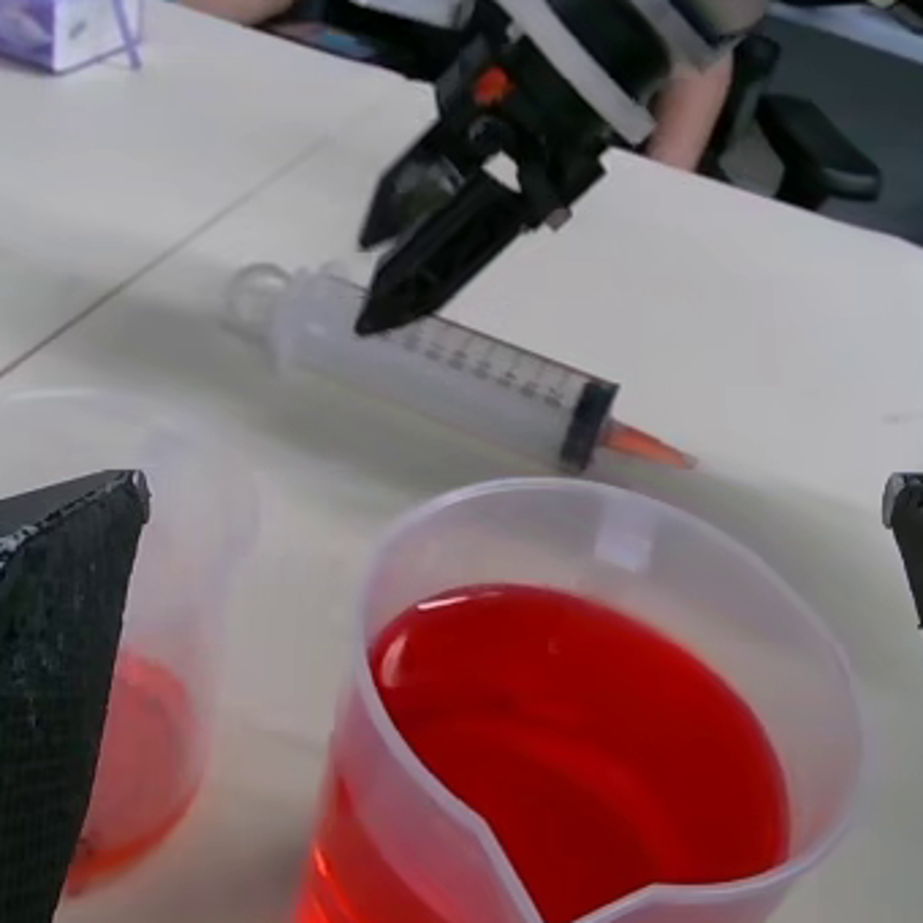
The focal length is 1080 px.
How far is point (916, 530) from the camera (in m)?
0.098
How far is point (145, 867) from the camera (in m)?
0.251
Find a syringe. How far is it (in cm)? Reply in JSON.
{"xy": [544, 411], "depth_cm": 40.3}
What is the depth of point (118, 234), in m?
0.499
